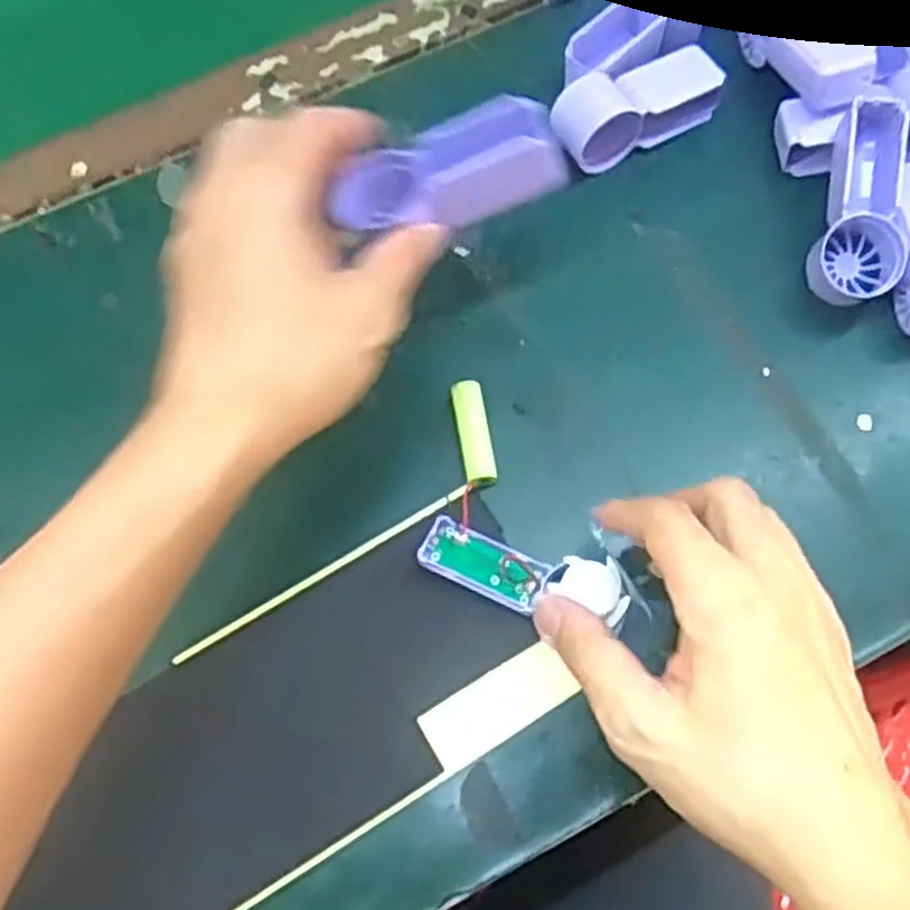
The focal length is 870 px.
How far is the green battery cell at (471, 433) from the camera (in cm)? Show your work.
Edge pixels: (464, 379), (484, 486)
Actual size ≈ 5.1 cm
Size in pixels = √((484 - 464)² + (486 - 379)²) = 109 px
Distance from the camera = focal length · actual size / size in pixels = 870 · 5.1 / 109 = 40.7 cm
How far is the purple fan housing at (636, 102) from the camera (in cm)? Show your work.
Edge pixels: (559, 139), (716, 63)
Actual size ≈ 9.2 cm
Size in pixels = √((716 - 559)² + (139 - 63)²) = 174 px
Distance from the camera = focal length · actual size / size in pixels = 870 · 9.2 / 174 = 46.0 cm
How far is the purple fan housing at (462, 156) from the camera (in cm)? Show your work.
Edge pixels: (330, 222), (553, 131)
Actual size ≈ 10.2 cm
Size in pixels = √((553 - 330)² + (222 - 131)²) = 241 px
Distance from the camera = focal length · actual size / size in pixels = 870 · 10.2 / 241 = 36.8 cm
